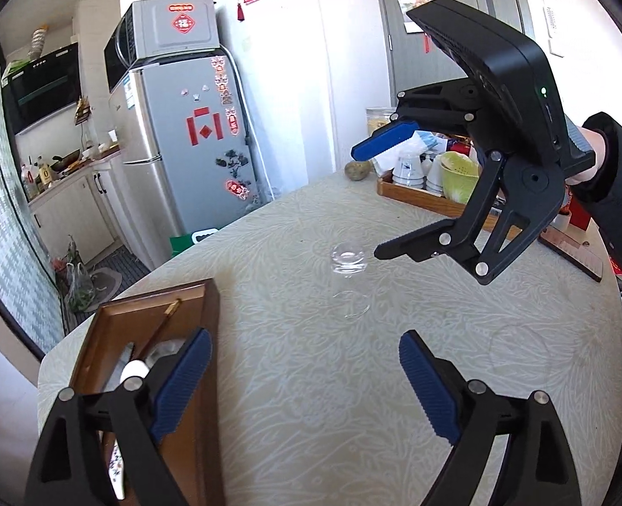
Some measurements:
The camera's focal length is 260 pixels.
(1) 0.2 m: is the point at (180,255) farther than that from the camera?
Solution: yes
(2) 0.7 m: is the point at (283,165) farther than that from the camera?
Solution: yes
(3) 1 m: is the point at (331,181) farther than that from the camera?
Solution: no
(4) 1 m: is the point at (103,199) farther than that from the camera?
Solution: yes
